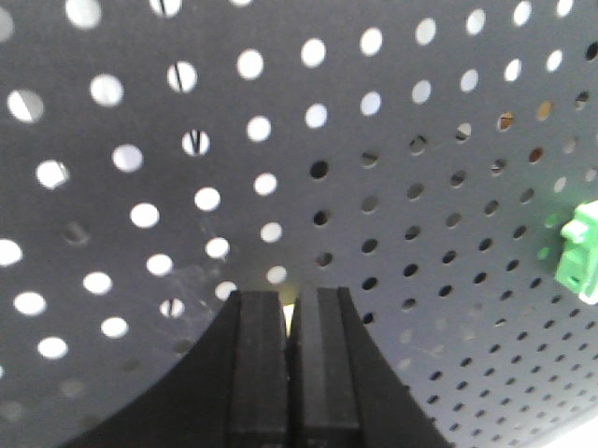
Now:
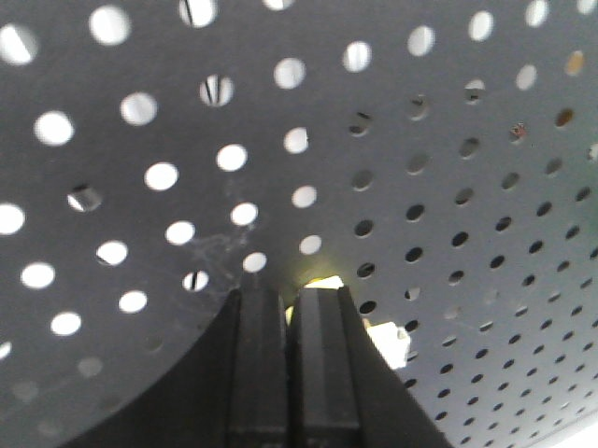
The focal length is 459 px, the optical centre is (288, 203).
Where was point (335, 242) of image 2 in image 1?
[298, 272]
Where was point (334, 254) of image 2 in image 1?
[298, 283]
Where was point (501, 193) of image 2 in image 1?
[445, 230]
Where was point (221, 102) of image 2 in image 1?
[200, 152]
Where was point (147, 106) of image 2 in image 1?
[134, 156]
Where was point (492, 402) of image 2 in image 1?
[450, 420]
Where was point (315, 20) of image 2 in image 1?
[280, 86]
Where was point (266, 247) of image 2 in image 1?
[236, 277]
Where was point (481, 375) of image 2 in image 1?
[436, 396]
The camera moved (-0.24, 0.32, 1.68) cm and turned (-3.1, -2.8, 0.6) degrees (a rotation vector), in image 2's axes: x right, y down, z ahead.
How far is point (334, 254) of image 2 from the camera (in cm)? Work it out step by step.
Match in image 1: (298, 283)
Lens distortion: small
With the camera's turn undone = (298, 283) rotated by (3.1, 2.8, -0.6) degrees = (321, 258)
Disparity in x = 321 - 334 = -13 px
Pixels from centre = 321 - 288 = 33 px
Depth = (focal length × move right - pixels from centre × move ahead) / disparity = (459 × (-0.24) - 33 × 1.68) / (-13) = (-110.16 - 55.44) / (-13) = -165.6 / (-13) = 12.7 cm
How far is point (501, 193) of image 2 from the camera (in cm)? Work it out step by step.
Match in image 1: (445, 230)
Lens distortion: small
With the camera's turn undone = (445, 230) rotated by (3.1, 2.8, -0.6) degrees = (470, 204)
Disparity in x = 470 - 501 = -31 px
Pixels from centre = 470 - 288 = 182 px
Depth = (focal length × move right - pixels from centre × move ahead) / disparity = (459 × (-0.24) - 182 × 1.68) / (-31) = (-110.16 - 305.76) / (-31) = -415.92 / (-31) = 13.4 cm
